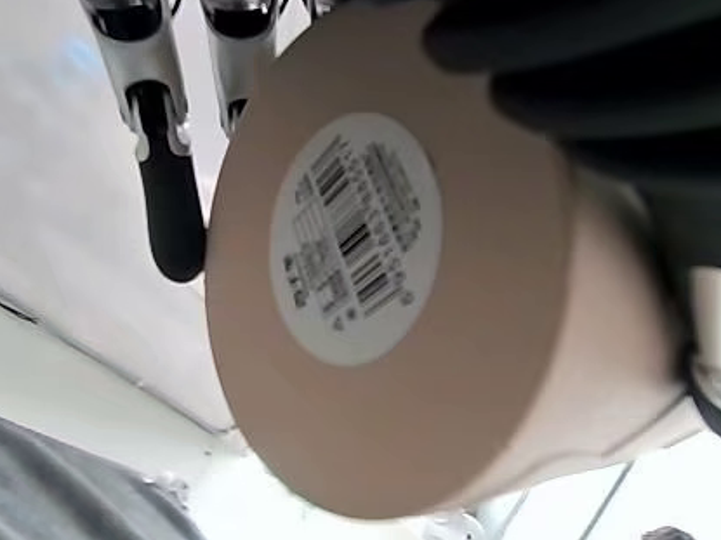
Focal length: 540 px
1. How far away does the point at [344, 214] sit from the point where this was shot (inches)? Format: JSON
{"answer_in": 3.4}
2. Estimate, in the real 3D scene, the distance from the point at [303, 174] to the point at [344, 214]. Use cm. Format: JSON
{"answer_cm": 1.3}
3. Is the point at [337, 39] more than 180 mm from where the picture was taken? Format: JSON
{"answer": false}
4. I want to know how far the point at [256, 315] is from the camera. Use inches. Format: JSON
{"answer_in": 4.1}
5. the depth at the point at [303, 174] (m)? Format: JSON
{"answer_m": 0.094}
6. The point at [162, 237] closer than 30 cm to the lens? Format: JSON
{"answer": true}
